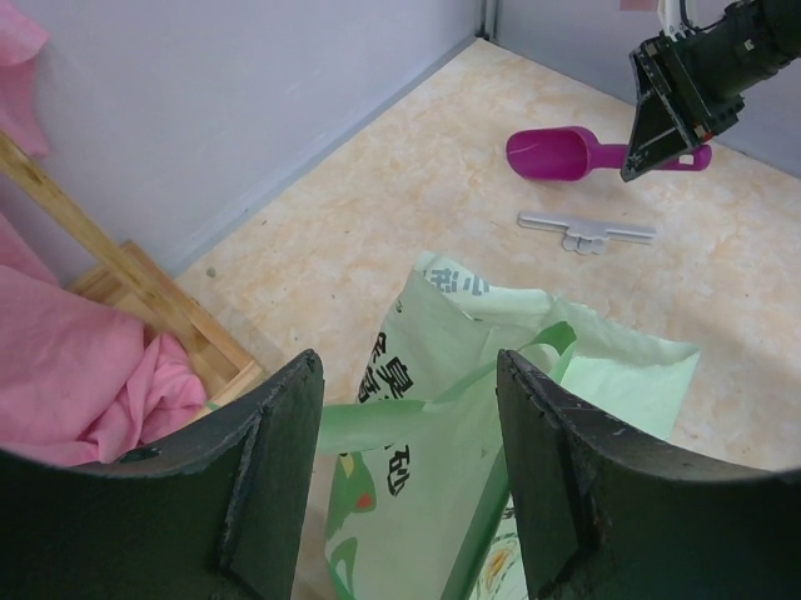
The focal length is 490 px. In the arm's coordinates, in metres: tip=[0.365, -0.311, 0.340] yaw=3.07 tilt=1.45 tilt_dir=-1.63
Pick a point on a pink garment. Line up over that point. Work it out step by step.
Pink garment: pixel (88, 394)
Where the gripper would land: (453, 526)
Error right in the image ≈ -0.299 m
Error up in the image ≈ 0.090 m
Image right, in the arm's axes = (cos(yaw), sin(yaw)) = (cos(3.07), sin(3.07)) = (-0.997, 0.072)
Image up, in the arm's axes = (-sin(yaw), cos(yaw)) = (-0.072, -0.997)
Move = error right × image right + error up × image up = -0.299 × (-0.997, 0.072) + 0.090 × (-0.072, -0.997) = (0.292, -0.111) m
Goal = tip + move = (0.365, -0.311) + (0.292, -0.111) = (0.657, -0.422) m
Length of the move = √(0.292² + (-0.111)²) = 0.312 m
Lined up before moving (within 0.02 m)? 0.312 ≥ 0.02, so no
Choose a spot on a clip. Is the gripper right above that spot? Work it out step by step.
Clip: pixel (588, 236)
Where the gripper would land: (453, 526)
Error right in the image ≈ 0.160 m
Error up in the image ≈ 0.283 m
Image right, in the arm's axes = (cos(yaw), sin(yaw)) = (cos(3.07), sin(3.07)) = (-0.997, 0.072)
Image up, in the arm's axes = (-sin(yaw), cos(yaw)) = (-0.072, -0.997)
Move = error right × image right + error up × image up = 0.160 × (-0.997, 0.072) + 0.283 × (-0.072, -0.997) = (-0.180, -0.271) m
Goal = tip + move = (0.365, -0.311) + (-0.180, -0.271) = (0.185, -0.582) m
Length of the move = √((-0.180)² + (-0.271)²) = 0.325 m
Lined up (within 0.02 m)? 0.325 ≥ 0.02, so no
